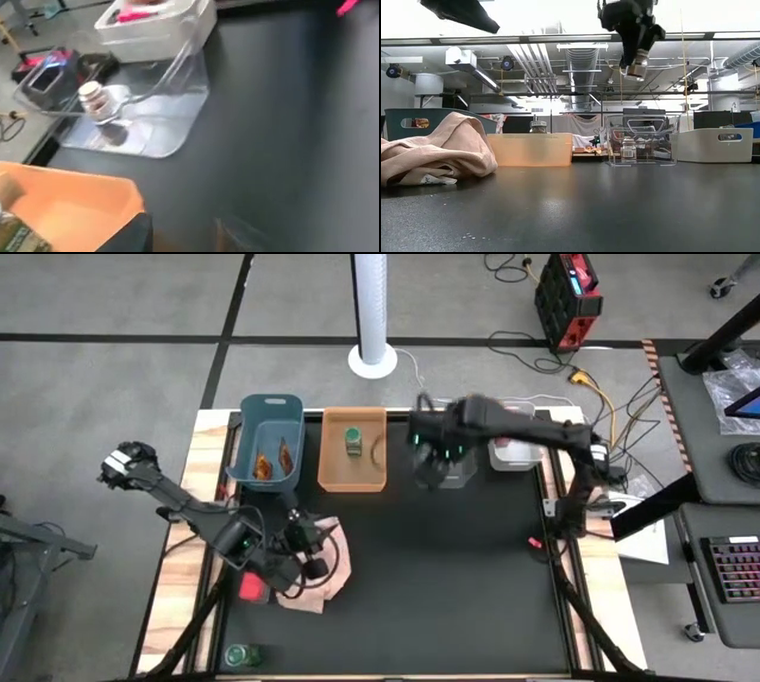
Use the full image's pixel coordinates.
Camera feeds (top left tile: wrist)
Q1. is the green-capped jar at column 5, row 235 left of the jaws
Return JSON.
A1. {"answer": true}

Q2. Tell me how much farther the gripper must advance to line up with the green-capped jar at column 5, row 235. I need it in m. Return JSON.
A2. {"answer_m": 0.208}

